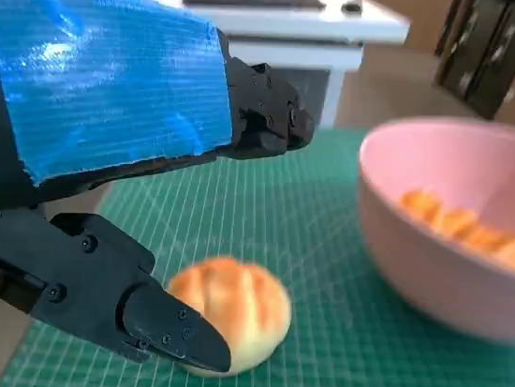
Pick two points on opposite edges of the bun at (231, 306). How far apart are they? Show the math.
Physical span ≈ 7.0 cm
Edge pixels: (221, 256), (244, 370)
Span in pixels = sqrt((244 - 221)^2 + (370 - 256)^2) = 116 px
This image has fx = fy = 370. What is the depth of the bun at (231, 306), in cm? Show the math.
Distance from the camera = focal length * physical span / span in pixels = 370 * 7.0 / 116 = 22.3 cm
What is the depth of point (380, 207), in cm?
21.5
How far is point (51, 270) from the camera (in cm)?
7.5
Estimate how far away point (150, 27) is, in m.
0.07
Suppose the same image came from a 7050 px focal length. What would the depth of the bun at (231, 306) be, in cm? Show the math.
Distance from the camera = focal length * physical span / span in pixels = 7050 * 7.0 / 116 = 425.4 cm
